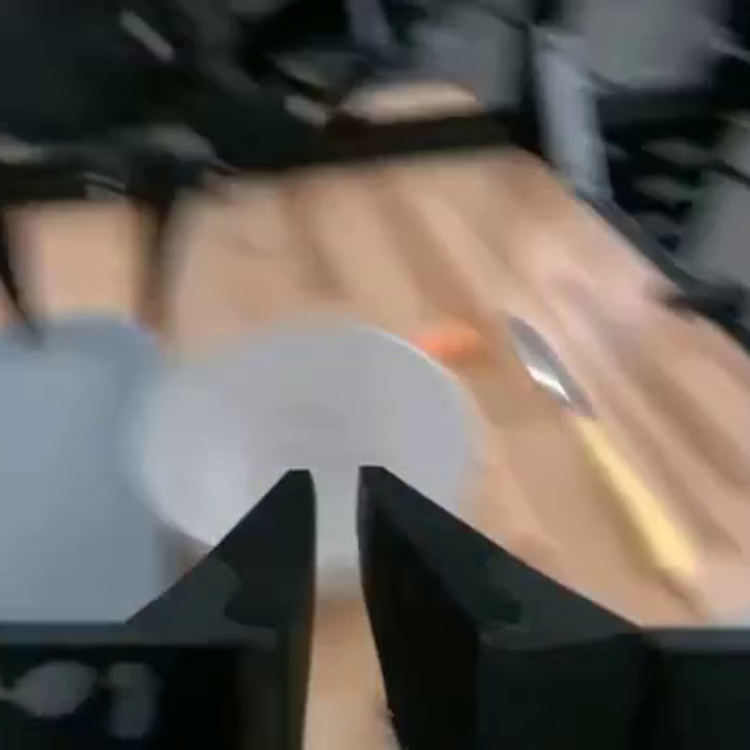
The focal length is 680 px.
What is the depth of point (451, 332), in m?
0.465
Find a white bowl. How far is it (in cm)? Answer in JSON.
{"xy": [323, 398], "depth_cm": 36.9}
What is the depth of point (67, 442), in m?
0.404
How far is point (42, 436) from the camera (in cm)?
41.0
